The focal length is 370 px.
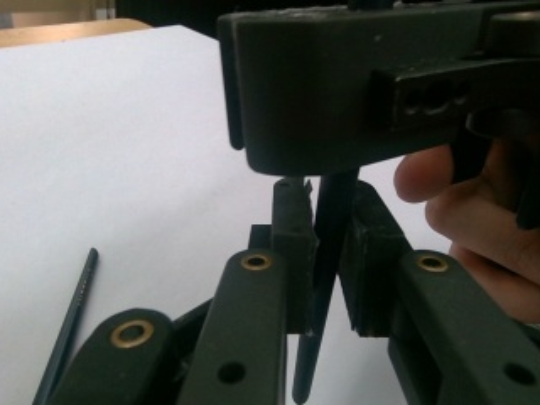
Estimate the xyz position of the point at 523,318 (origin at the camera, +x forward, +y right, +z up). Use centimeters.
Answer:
(11.9, 8.6, -3.9)

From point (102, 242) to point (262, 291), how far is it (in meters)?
0.175

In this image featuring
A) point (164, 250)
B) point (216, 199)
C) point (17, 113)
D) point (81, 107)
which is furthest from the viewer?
point (81, 107)

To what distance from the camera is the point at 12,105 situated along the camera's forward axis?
11.76 inches

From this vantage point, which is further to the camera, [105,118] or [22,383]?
[105,118]

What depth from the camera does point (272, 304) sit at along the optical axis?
6.2 centimetres

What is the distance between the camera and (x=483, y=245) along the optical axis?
0.121m

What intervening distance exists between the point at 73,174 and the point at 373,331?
234mm

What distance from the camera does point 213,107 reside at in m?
0.376

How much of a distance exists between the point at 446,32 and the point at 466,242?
8.2cm

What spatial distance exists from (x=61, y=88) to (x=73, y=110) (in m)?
0.042

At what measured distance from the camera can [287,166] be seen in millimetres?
69

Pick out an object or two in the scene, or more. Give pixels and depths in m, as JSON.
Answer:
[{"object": "pen", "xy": [329, 253], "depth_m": 0.089}]

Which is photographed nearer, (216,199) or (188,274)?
(188,274)

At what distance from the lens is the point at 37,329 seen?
0.545 ft

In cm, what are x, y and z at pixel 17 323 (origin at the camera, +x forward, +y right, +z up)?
(16.6, -11.3, -5.4)

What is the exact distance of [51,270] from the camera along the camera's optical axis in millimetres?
190

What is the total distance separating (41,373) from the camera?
15.2 centimetres
